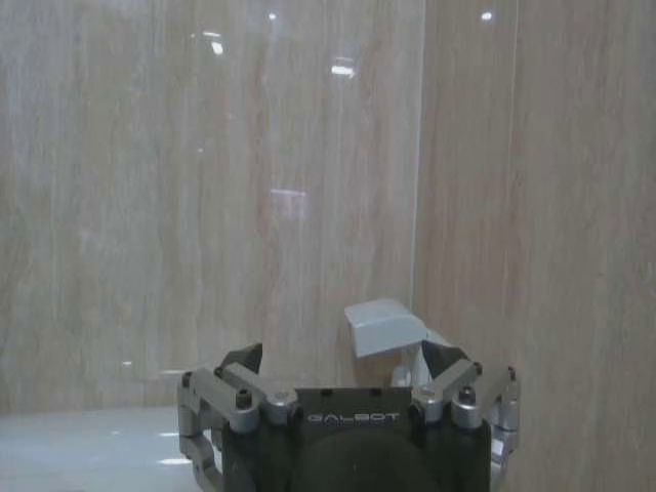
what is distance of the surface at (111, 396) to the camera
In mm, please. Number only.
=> 537
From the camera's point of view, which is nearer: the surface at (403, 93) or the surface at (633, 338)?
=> surface at (633, 338)
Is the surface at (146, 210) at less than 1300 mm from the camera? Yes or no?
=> Yes
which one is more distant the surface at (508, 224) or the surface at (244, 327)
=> surface at (244, 327)
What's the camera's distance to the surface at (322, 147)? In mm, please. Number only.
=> 577
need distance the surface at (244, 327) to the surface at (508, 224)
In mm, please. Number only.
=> 417
